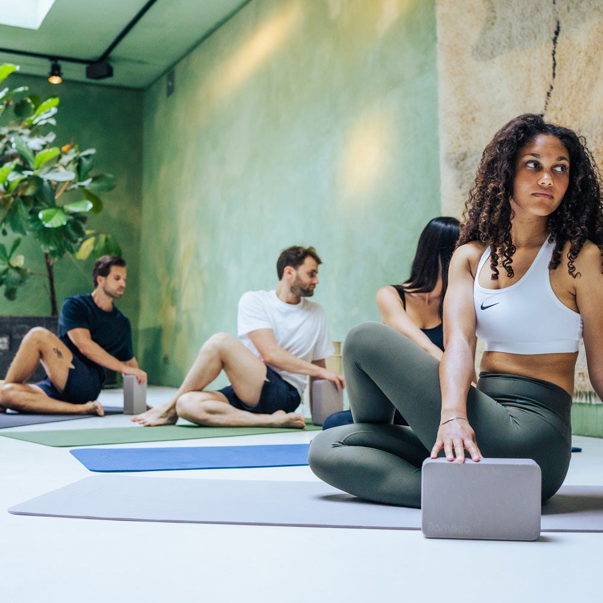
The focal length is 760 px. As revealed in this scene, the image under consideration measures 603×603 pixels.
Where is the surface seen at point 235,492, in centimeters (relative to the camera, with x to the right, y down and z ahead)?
(-16, 47, 184)

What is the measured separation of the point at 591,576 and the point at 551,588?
0.36 ft

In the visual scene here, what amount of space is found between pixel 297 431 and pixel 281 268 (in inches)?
31.7

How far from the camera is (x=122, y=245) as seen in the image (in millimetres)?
8164

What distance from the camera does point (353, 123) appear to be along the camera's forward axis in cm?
456

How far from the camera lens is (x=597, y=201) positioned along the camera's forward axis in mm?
1533

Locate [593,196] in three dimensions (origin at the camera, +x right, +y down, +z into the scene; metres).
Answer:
(0.59, -0.21, 1.53)

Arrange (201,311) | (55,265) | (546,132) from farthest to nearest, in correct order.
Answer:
(55,265) > (201,311) > (546,132)

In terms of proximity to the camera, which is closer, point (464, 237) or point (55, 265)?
point (464, 237)

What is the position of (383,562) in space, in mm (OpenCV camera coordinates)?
(136, 434, 1255)

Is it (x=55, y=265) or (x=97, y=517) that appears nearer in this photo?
(x=97, y=517)

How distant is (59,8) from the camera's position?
20.6ft

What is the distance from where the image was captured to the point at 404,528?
1.47 meters

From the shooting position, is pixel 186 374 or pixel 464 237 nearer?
pixel 464 237

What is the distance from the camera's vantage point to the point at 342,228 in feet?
15.2

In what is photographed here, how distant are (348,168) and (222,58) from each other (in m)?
2.40

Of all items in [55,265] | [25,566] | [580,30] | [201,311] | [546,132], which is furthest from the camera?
[55,265]

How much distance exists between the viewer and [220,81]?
6.40m

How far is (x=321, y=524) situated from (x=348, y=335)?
382 mm

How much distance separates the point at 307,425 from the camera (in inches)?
147

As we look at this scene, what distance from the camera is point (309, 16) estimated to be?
16.7 ft

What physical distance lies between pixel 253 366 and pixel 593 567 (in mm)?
2268

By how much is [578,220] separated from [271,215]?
4082 millimetres
